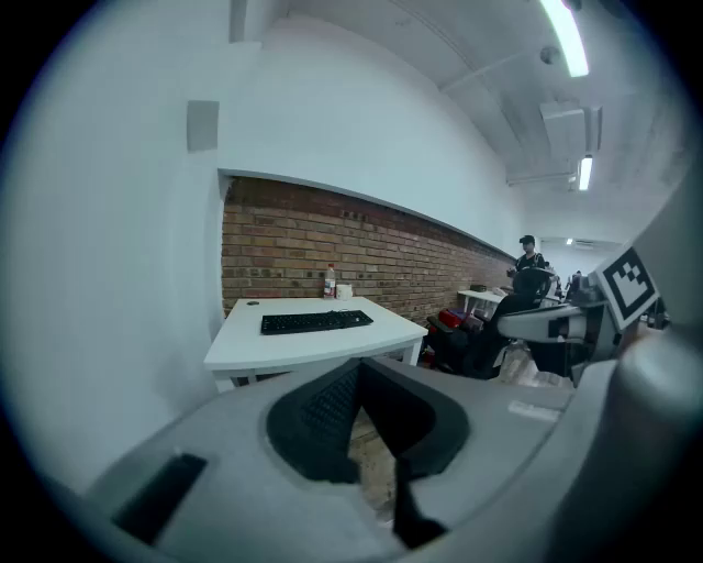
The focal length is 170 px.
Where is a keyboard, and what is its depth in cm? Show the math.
Pixel: (314, 322)
Edge pixels: (260, 325), (371, 318)
Size in pixels = sqrt((371 - 260)**2 + (325 - 318)**2) = 111 px
Physical size ~ 43.7 cm
Depth = focal length * physical size / size in pixels = 170 * 43.7 / 111 = 66.9 cm
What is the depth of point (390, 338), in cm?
58.4
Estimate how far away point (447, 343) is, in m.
1.04
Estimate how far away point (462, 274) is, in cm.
185.5
